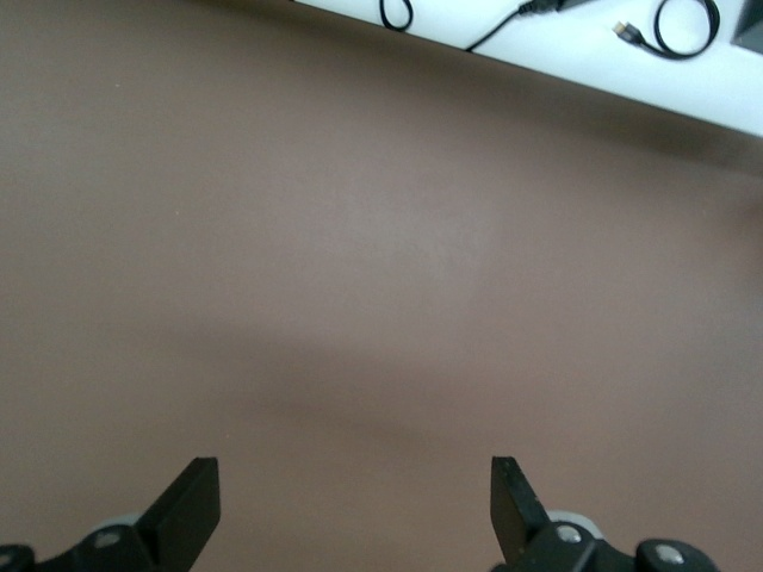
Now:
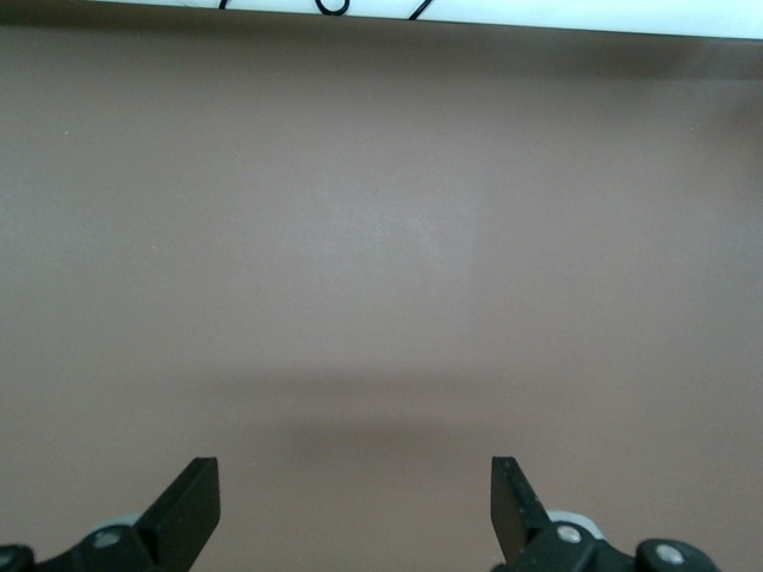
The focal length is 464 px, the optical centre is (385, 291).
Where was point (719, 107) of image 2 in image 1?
[734, 199]
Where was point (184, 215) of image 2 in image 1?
[211, 188]
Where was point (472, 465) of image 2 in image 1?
[430, 481]
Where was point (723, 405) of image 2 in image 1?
[674, 476]
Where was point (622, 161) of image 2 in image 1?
[634, 229]
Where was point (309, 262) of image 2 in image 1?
[319, 259]
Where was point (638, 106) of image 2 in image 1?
[660, 181]
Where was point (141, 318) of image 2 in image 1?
[149, 277]
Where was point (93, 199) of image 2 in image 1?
[128, 154]
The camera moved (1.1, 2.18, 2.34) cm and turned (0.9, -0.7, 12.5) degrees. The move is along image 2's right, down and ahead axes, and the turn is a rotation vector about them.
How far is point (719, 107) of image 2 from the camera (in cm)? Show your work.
Match in image 1: (734, 199)
Lens distortion: small
Without the rotation = (734, 199) rotated by (-0.9, 0.7, -12.5) degrees = (714, 131)
Parallax in y = 131 - 107 = 24 px
Pixels from centre = 131 - 291 = -160 px
Depth = (focal length * move down - pixels from centre * move ahead) / parallax = (464 * 2.18 - (-160) * 2.34) / 24 = (1011.52 - (-374.4)) / 24 = 1385.92 / 24 = 57.7 cm
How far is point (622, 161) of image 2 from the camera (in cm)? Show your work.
Match in image 1: (634, 229)
Lens distortion: small
Without the rotation = (634, 229) rotated by (-0.9, 0.7, -12.5) degrees = (622, 183)
Parallax in y = 183 - 161 = 22 px
Pixels from centre = 183 - 291 = -108 px
Depth = (focal length * move down - pixels from centre * move ahead) / parallax = (464 * 2.18 - (-108) * 2.34) / 22 = (1011.52 - (-252.72)) / 22 = 1264.24 / 22 = 57.5 cm
